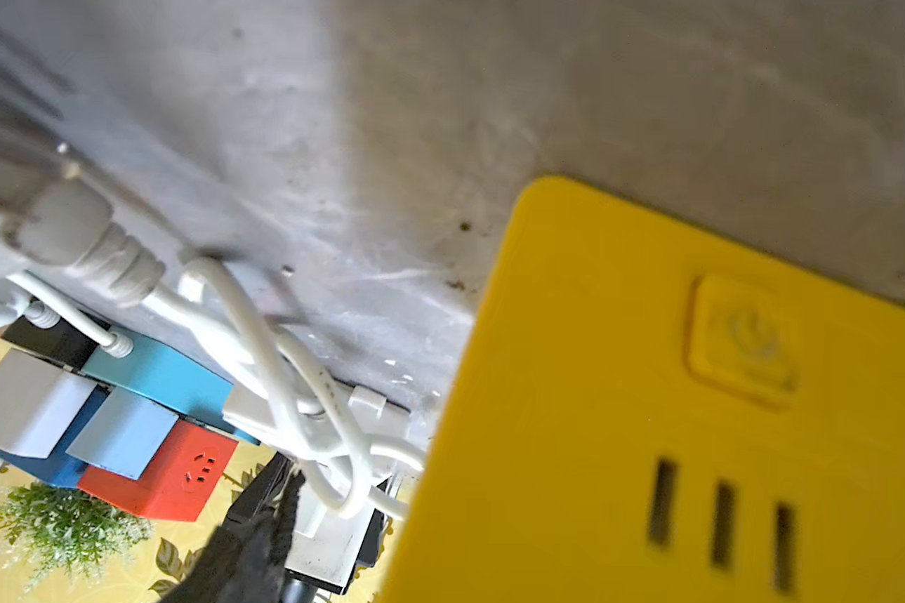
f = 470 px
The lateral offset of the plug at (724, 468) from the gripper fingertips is 0.02 m right.
